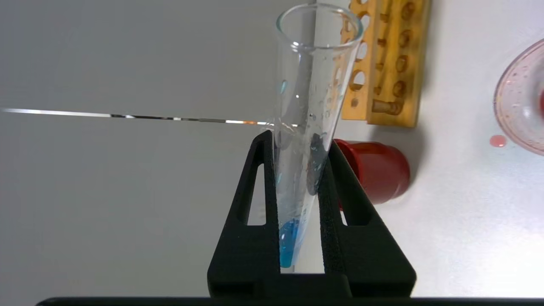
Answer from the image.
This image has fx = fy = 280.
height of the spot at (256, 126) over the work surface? 9.7 centimetres
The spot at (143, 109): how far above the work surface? 27.5 centimetres
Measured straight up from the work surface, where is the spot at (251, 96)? 10.8 centimetres
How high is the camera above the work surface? 30.7 centimetres
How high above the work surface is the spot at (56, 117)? 37.8 centimetres
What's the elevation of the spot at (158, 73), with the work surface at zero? 25.6 centimetres
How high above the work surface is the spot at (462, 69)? 0.0 centimetres
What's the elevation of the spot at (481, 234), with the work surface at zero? 0.0 centimetres
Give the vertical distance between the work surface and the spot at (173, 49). 23.6 centimetres
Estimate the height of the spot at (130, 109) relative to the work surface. 29.2 centimetres
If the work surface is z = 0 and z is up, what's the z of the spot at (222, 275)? 28.5 centimetres
